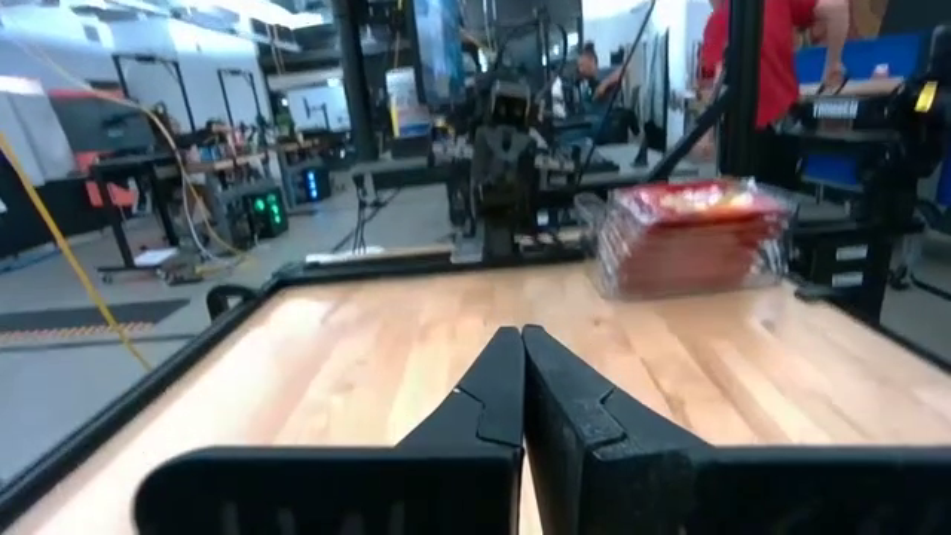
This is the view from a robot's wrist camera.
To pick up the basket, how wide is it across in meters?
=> 0.150 meters
